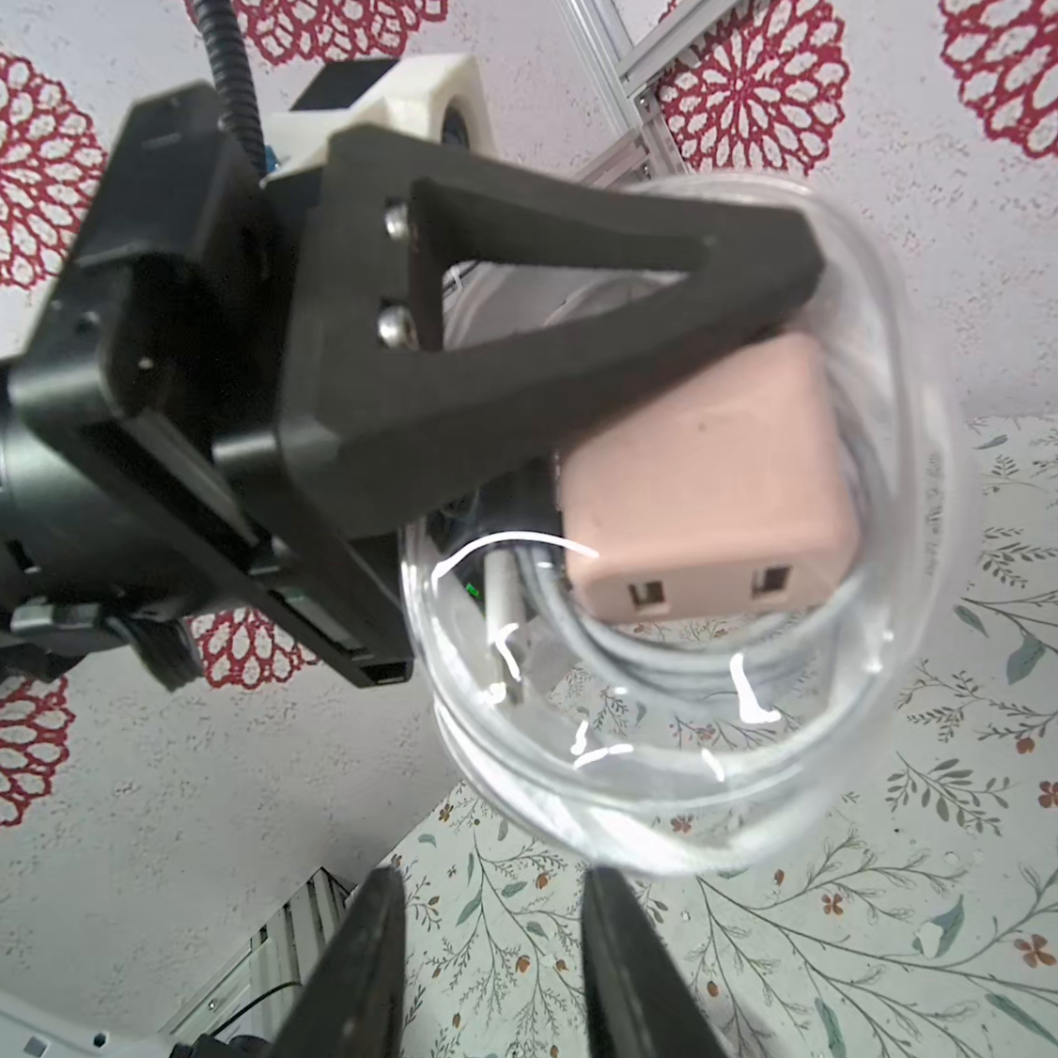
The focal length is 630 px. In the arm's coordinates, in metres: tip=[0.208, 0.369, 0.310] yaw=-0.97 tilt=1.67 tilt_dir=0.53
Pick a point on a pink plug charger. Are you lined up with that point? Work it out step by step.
Pink plug charger: pixel (704, 497)
Where the gripper would land if it went straight down: (496, 906)
Gap right in the picture: about 0.057 m
Gap up in the picture: about 0.012 m
Picture right, in the arm's axes = (cos(yaw), sin(yaw)) = (cos(-0.97), sin(-0.97)) = (0.565, -0.825)
Picture up, in the arm's axes = (-sin(yaw), cos(yaw)) = (0.825, 0.565)
Move = gap right * picture right + gap up * picture up = 0.057 * (0.565, -0.825) + 0.012 * (0.825, 0.565) = (0.042, -0.040) m
Goal = tip + move = (0.208, 0.369) + (0.042, -0.040) = (0.250, 0.329) m
Length of the move = sqrt(0.042^2 + (-0.040)^2) = 0.058 m
Lined up (within 0.02 m)? 0.058 >= 0.02, so no
